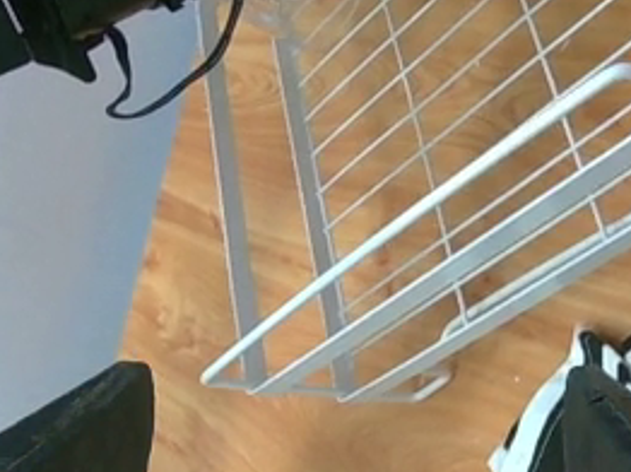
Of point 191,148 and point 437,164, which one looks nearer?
point 437,164

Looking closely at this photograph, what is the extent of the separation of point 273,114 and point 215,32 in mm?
127

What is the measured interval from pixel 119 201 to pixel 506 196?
47.5 cm

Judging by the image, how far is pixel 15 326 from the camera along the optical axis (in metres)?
0.847

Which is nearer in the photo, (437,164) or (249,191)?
(437,164)

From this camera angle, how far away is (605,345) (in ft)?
1.312

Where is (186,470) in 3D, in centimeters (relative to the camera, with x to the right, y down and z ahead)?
(-9.6, 17.6, 70.7)

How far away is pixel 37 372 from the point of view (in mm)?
863

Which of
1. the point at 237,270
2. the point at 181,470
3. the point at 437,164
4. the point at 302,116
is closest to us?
the point at 237,270

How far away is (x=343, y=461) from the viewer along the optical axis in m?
0.561

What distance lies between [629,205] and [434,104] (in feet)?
0.536

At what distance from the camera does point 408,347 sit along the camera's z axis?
533 mm

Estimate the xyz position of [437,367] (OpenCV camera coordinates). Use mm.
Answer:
(66, 70, 498)

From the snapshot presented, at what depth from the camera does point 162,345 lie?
0.775 meters

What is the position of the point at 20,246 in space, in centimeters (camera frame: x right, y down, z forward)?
(-25.4, 1.0, 83.4)

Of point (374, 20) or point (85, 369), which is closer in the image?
point (374, 20)

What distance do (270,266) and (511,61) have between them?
0.240 metres

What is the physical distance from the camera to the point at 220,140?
0.539 meters

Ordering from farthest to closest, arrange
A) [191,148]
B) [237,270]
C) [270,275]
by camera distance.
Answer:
[191,148] > [270,275] > [237,270]

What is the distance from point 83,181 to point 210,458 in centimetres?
29.8

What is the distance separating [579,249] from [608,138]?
0.228 ft

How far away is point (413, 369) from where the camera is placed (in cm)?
45.9

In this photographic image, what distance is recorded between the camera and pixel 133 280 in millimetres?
895
